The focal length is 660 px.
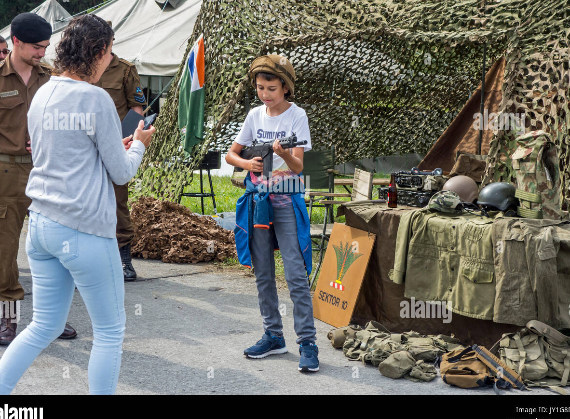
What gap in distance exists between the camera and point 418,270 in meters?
4.68

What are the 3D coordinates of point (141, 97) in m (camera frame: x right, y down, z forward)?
(-1.36, -1.06, 6.25)

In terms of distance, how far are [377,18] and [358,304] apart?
12.7 feet

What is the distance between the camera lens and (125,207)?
6301mm

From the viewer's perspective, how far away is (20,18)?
166 inches

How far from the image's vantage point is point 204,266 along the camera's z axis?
713 cm

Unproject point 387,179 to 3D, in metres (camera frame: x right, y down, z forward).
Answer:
(1.26, -0.37, 8.19)

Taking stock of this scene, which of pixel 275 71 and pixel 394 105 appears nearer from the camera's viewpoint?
pixel 275 71

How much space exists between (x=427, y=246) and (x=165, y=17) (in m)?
14.8

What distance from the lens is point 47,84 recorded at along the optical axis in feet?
9.30

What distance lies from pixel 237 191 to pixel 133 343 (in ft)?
24.7

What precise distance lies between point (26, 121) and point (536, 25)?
166 inches

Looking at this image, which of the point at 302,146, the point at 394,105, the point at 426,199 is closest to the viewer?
the point at 302,146

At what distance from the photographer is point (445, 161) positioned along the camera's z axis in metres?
8.46

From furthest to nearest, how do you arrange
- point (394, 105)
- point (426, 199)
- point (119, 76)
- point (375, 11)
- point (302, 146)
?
point (394, 105) > point (375, 11) > point (119, 76) > point (426, 199) > point (302, 146)

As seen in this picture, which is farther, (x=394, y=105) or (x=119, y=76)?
(x=394, y=105)

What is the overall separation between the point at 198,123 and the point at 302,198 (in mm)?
3979

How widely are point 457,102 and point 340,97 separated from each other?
2.04 meters

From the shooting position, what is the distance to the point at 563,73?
539cm

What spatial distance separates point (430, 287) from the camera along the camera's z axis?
4637 millimetres

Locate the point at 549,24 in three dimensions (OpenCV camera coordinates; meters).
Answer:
(2.25, -1.57, 5.65)

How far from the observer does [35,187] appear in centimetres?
283

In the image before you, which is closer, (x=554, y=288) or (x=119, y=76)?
(x=554, y=288)
